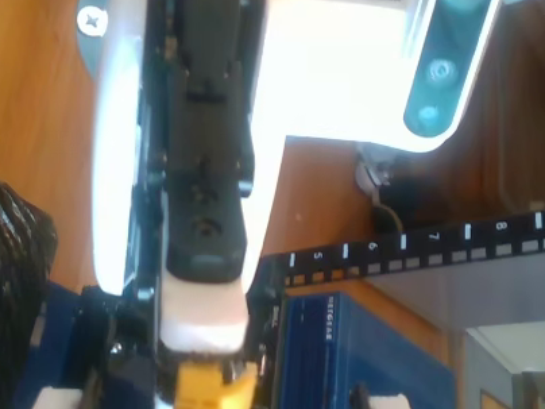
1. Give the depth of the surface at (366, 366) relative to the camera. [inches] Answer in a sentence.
From where the picture was taken, the surface at (366, 366) is about 23.0 inches away.
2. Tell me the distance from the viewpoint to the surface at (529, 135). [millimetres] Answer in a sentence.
In this image, the depth of the surface at (529, 135) is roughly 4347 millimetres.
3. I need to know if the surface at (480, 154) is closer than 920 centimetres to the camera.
Yes
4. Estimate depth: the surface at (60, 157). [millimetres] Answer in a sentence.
From where the picture was taken, the surface at (60, 157) is about 1814 millimetres away.
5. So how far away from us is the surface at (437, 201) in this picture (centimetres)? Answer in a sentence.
The camera sees the surface at (437, 201) at a depth of 349.4 centimetres.
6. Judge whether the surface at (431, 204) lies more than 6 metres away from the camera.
No
